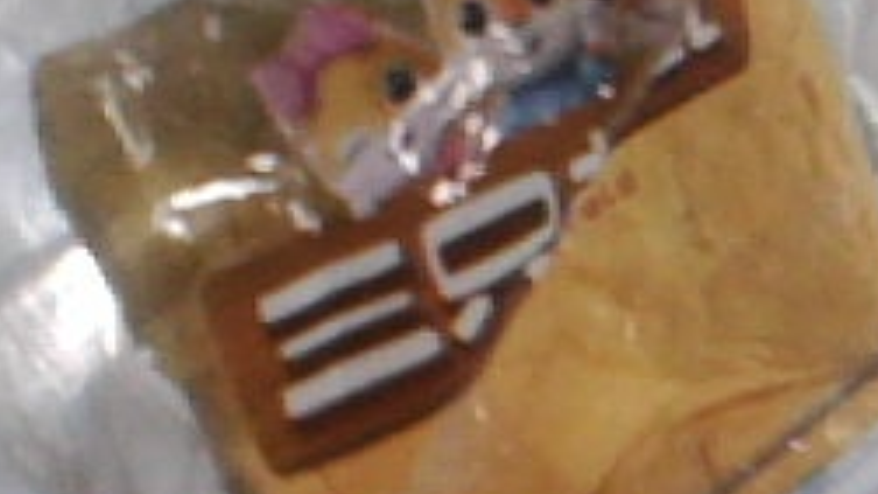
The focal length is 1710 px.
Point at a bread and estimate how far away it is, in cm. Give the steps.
Location: (697, 334)
Endpoints: (204, 421), (834, 63)
Span in pixels = √((834 - 204)² + (421 - 63)²) = 725 px
Physical span ≈ 6.9 cm
Distance from the camera = focal length · physical span / span in pixels = 1710 · 6.9 / 725 = 16.3 cm
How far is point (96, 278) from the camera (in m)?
0.174
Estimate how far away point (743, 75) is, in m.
0.159
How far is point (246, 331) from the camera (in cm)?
14.7
